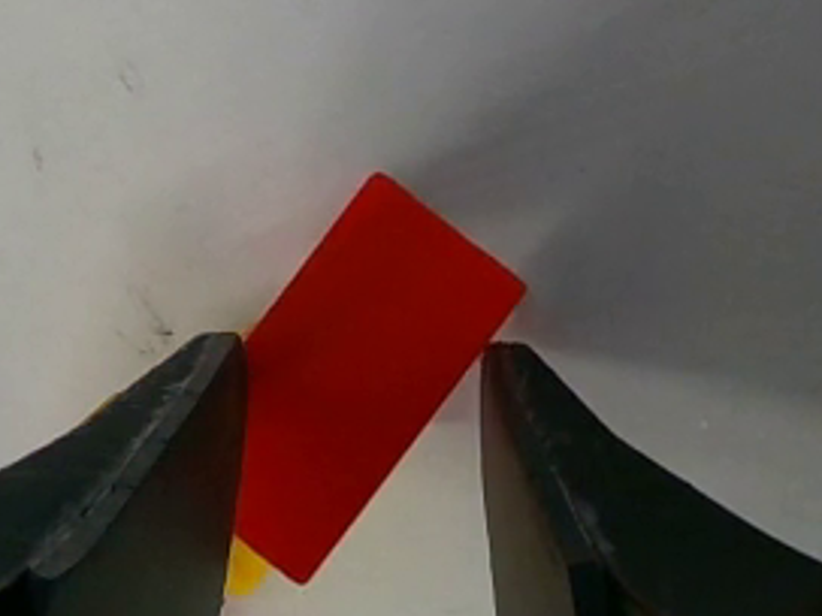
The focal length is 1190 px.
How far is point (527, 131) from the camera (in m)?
0.14
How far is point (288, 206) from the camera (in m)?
0.16
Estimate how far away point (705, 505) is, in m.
0.09
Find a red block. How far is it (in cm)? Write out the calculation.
Pixel: (373, 360)
Endpoints: (263, 321), (415, 435)
Apparent size = √((415 − 263)² + (435 − 321)²) = 190 px
Physical size ≈ 2.5 cm
Depth = focal length × physical size / apparent size = 1190 × 2.5 / 190 = 15.7 cm
